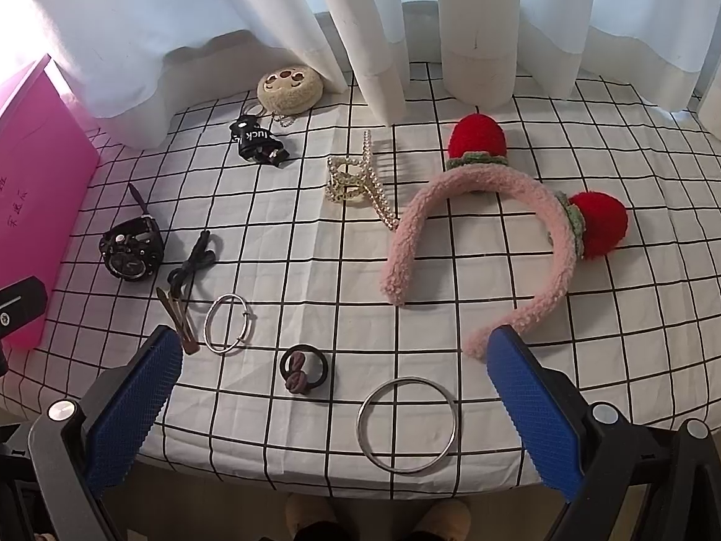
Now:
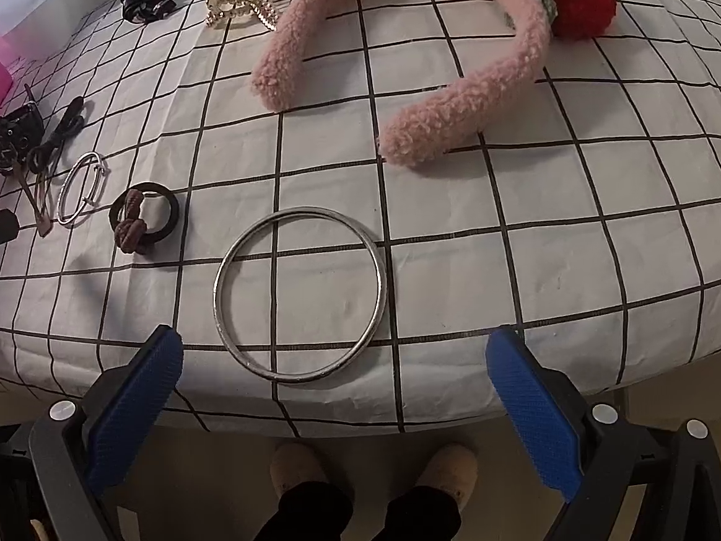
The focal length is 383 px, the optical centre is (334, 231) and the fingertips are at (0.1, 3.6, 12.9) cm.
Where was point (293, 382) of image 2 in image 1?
[403, 473]
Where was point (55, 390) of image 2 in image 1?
[204, 468]
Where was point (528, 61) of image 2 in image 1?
[556, 300]
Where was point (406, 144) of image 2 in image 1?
[479, 352]
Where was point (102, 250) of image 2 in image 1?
[260, 381]
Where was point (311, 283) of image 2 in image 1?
[415, 421]
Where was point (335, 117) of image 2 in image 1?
[433, 314]
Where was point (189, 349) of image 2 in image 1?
[338, 454]
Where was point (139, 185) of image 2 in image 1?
[299, 345]
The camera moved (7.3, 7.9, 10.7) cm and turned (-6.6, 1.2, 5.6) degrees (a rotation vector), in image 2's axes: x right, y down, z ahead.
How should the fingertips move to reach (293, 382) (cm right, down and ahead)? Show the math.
Match in image 1: (403, 473)
Lens distortion: too large to triangulate
Depth ~ 13.5 cm
Right of the camera ~ -1.5 cm
Down from the camera ~ 5.7 cm
From the fingertips = (right, down, depth) - fingertips = (-1.5, 5.7, 13.5) - (0.1, 3.6, 12.9) = (-1.6, 2.1, 0.6) cm
Between the fingers? no
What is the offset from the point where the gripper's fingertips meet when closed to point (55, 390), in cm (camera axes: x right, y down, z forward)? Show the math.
Match in image 1: (204, 468)
Lens distortion: too large to triangulate
Depth ~ 16.6 cm
Right of the camera ~ -16.5 cm
Down from the camera ~ 9.3 cm
From the fingertips = (right, down, depth) - fingertips = (-16.5, 9.3, 16.6) - (0.1, 3.6, 12.9) = (-16.6, 5.7, 3.7) cm
Between the fingers? no
